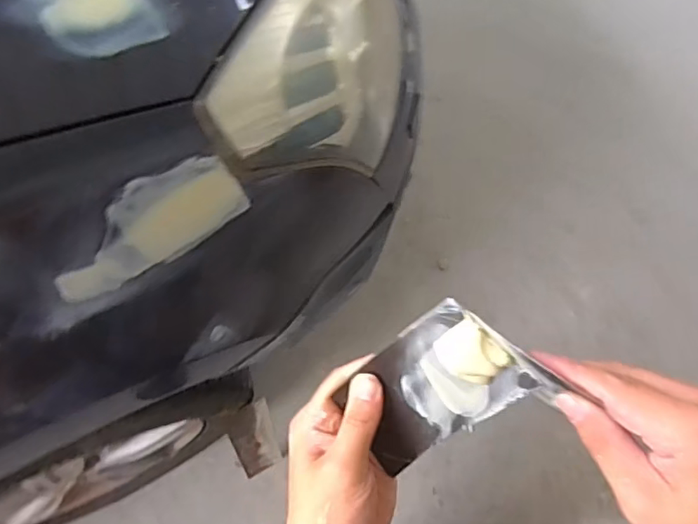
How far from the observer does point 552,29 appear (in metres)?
1.936

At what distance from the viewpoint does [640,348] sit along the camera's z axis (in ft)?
4.994

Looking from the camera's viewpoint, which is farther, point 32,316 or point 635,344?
point 635,344

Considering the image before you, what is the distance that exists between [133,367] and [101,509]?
60.5 centimetres

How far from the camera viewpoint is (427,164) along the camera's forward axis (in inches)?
61.69

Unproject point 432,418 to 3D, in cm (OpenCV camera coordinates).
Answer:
(5.3, 9.9, 35.5)

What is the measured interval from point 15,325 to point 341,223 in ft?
1.722

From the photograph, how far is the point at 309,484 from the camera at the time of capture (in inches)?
13.45

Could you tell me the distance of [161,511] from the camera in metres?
1.192

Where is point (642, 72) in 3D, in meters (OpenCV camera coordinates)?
(0.926, -0.597, 1.772)

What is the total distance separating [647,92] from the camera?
1751 mm

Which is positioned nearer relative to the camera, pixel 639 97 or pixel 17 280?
pixel 17 280

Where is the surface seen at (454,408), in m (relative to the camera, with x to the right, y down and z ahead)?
(0.065, 0.090, 0.347)

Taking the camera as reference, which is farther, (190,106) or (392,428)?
(190,106)

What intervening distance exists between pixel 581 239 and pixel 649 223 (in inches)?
8.35

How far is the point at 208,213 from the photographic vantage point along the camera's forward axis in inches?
21.15

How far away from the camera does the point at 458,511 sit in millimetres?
1278

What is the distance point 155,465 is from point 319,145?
83.3 centimetres

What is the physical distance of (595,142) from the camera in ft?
5.863

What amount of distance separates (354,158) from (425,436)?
40.4 cm

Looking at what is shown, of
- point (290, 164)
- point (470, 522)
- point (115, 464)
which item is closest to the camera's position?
point (290, 164)

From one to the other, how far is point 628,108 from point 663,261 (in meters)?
0.500

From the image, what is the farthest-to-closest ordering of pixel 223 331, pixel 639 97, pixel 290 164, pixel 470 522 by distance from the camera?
pixel 639 97, pixel 470 522, pixel 223 331, pixel 290 164
